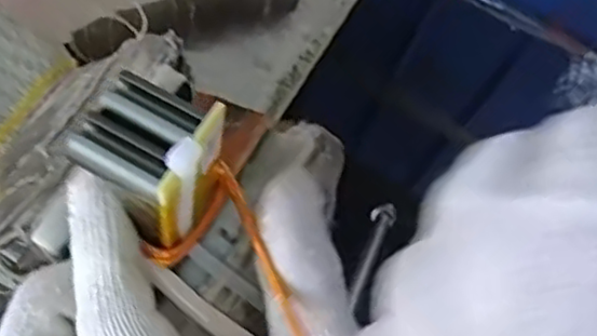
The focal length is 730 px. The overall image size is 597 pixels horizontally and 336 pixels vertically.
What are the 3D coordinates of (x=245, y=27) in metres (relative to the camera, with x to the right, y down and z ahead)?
(-0.031, -0.081, 0.425)

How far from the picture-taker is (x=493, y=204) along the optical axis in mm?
131

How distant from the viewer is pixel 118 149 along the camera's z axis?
0.197m

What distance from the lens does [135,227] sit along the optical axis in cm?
21.4

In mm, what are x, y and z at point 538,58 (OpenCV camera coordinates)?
(262, -120, 852)

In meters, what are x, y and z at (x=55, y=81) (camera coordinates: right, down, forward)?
(-0.094, -0.034, 0.278)

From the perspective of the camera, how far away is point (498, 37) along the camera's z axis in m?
0.853

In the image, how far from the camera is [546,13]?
79.9cm

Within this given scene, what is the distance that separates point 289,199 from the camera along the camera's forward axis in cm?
22.9

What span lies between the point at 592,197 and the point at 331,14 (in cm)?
34.1

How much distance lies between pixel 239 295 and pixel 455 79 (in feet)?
2.508

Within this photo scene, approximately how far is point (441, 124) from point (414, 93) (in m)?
0.068

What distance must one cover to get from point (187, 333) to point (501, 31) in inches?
27.12

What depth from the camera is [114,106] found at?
0.673 ft

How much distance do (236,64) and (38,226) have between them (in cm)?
20.7

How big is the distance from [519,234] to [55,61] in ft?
0.701

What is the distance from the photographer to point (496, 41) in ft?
2.821

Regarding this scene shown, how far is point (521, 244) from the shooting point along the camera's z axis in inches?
4.92
